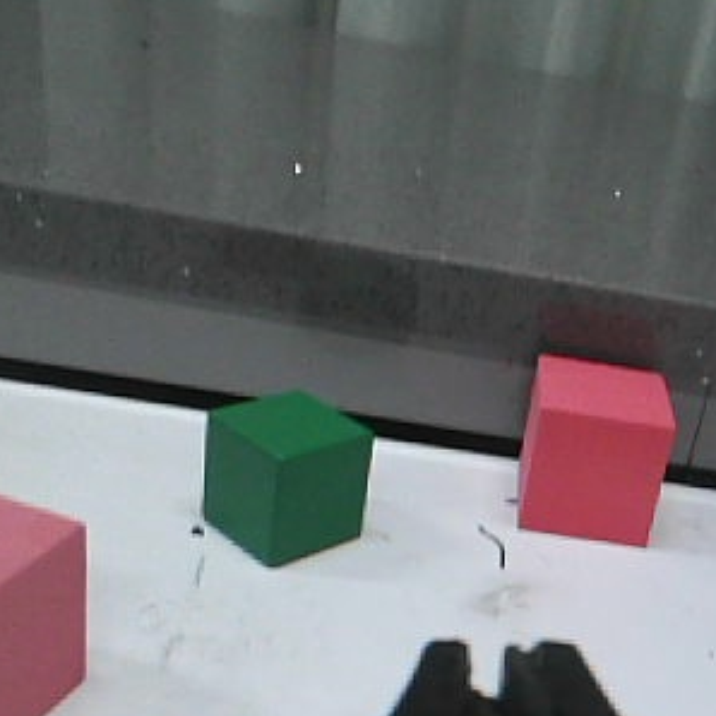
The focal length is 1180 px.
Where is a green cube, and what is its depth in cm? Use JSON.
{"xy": [284, 462], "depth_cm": 44.3}
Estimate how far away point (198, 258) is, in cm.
54.6
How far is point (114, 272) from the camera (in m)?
0.55
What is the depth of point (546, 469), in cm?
51.0
